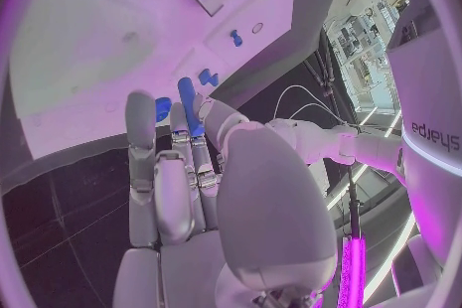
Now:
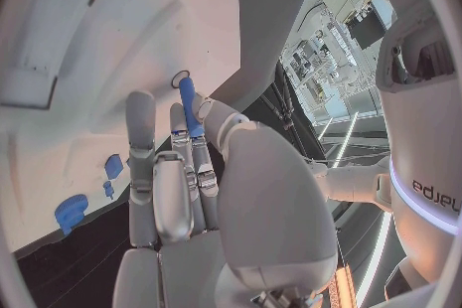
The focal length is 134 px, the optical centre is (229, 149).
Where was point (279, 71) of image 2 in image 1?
[323, 39]
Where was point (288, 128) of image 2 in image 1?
[327, 95]
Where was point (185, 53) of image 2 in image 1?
[261, 13]
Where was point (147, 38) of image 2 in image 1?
[249, 2]
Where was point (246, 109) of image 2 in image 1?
[289, 72]
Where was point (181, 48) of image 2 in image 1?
[260, 10]
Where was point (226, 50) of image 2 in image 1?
[282, 15]
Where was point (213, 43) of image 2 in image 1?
[276, 10]
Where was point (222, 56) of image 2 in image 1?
[279, 18]
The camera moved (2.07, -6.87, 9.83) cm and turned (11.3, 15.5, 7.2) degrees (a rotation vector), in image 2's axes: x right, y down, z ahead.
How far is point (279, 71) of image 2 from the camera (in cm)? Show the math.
Same point in image 1: (323, 39)
Lens distortion: too large to triangulate
Estimated depth ≈ 56.6 cm
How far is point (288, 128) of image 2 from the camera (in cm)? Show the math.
Same point in image 1: (327, 95)
Lens distortion: too large to triangulate
Estimated depth ≈ 64.2 cm
